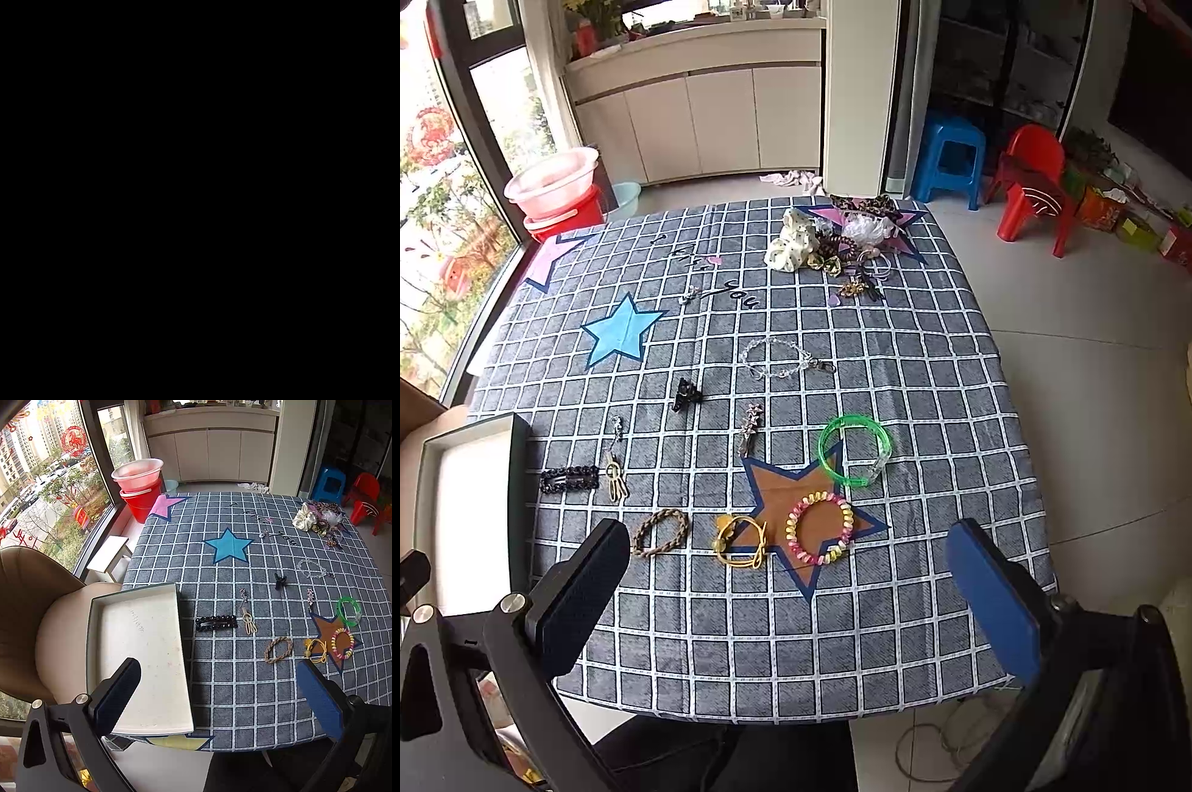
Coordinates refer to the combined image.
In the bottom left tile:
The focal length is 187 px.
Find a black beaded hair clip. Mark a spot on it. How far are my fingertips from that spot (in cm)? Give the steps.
Where the fingertips would meet: pixel (216, 654), depth ≈ 13.1 cm
Black beaded hair clip: pixel (216, 622), depth ≈ 37.1 cm
Forward = object depth - fingertip depth = 37.1 - 13.1 = 24.0 cm
Right of the fingertips ≈ -0.2 cm
Down from the fingertips ≈ -0.2 cm
Total distance = √(forward² + right² + down²) = √(24.0² + (-0.2)² + (-0.2)²) = 24.0 cm
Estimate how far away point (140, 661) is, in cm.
33.5
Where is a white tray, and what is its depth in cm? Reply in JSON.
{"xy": [143, 656], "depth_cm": 33.9}
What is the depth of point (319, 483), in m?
1.285
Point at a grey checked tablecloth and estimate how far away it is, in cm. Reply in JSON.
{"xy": [246, 689], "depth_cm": 31.5}
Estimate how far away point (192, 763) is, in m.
0.660
